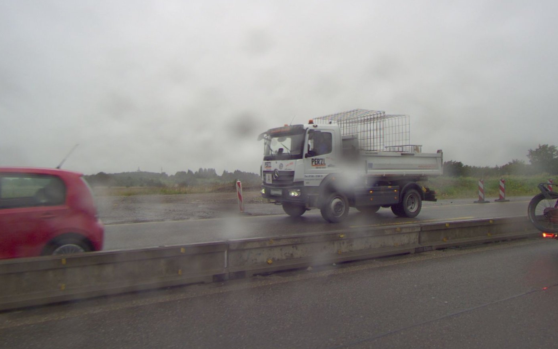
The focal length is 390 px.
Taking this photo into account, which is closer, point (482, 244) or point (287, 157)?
point (482, 244)

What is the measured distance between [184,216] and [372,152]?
8244mm

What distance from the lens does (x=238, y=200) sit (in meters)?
13.9

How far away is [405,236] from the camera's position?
24.2ft

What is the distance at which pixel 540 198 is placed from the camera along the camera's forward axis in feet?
21.5

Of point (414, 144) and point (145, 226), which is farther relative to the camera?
point (414, 144)

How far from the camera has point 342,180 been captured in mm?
11985

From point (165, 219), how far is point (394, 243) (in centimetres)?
404

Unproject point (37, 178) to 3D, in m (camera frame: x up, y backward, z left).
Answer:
(-0.05, -5.95, 3.73)

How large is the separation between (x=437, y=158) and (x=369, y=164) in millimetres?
3175

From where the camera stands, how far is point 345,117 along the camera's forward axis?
1440 centimetres

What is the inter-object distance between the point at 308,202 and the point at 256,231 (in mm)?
4745

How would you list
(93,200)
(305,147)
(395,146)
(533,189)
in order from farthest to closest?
(395,146) > (305,147) > (533,189) > (93,200)

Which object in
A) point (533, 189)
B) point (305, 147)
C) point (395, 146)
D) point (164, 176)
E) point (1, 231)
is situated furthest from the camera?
point (395, 146)

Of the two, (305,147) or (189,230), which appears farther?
(305,147)

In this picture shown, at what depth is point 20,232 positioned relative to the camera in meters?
4.71

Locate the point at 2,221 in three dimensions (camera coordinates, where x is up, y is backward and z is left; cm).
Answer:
(-54, -462, 333)

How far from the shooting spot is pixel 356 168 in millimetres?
12207

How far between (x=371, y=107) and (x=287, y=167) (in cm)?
326

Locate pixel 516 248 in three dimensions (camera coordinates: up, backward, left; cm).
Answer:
(-115, -659, -386)

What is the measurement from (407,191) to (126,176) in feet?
32.6

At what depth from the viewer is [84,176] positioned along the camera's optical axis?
17.0 ft

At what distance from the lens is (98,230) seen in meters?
5.19
